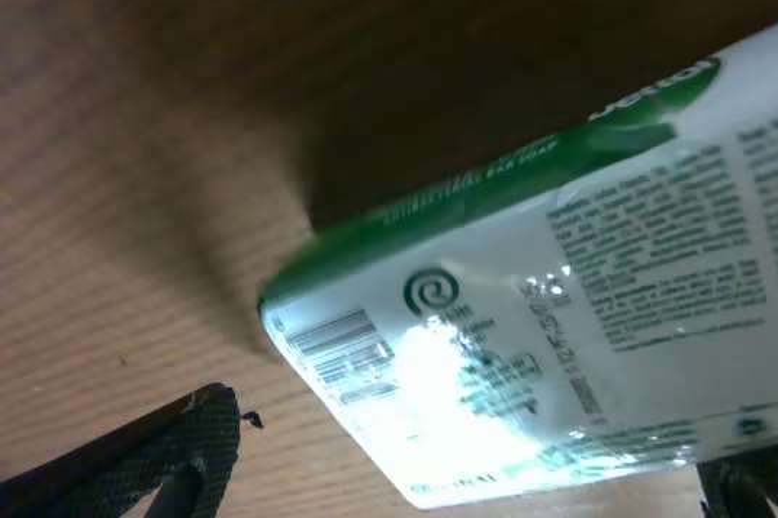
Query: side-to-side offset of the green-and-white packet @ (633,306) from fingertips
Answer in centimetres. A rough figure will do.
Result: right: 2 centimetres
